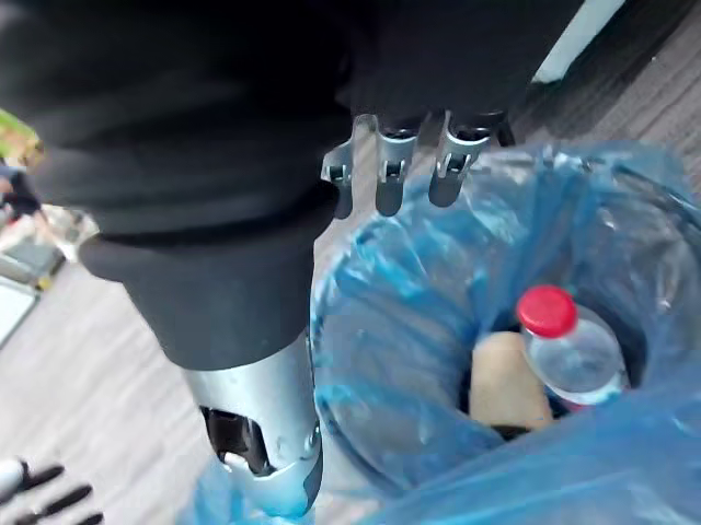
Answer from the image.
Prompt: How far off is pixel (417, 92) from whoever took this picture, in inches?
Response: ~2.4 in

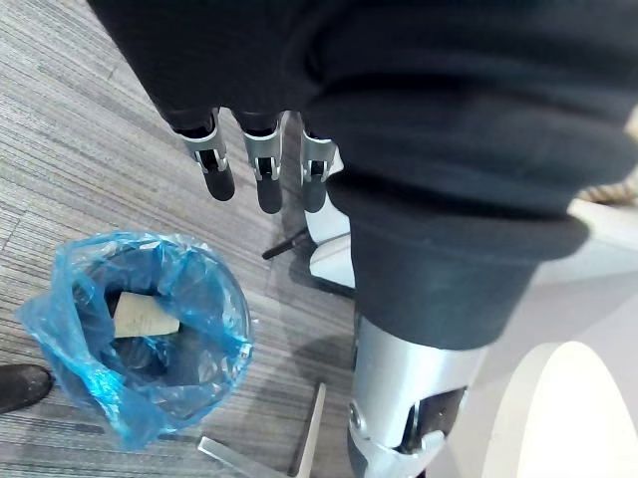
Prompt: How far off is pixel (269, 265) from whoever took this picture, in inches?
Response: ~30.5 in

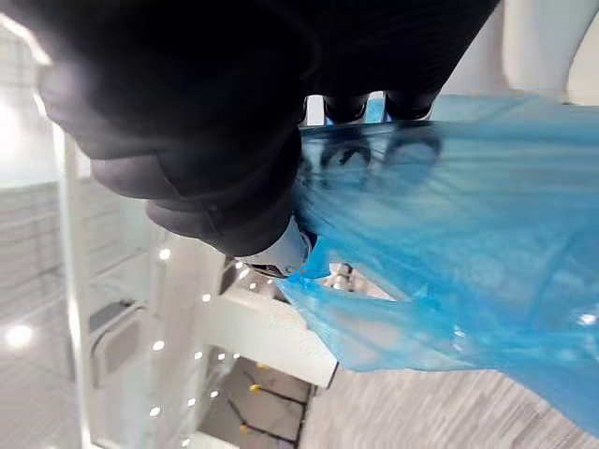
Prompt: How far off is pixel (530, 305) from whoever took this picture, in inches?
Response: ~4.0 in

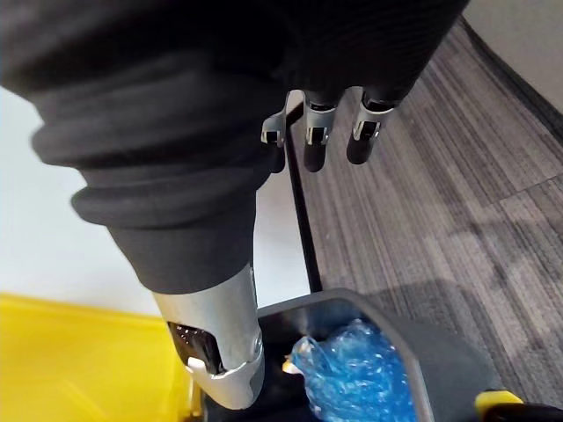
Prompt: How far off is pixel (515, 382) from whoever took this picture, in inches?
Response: ~16.3 in

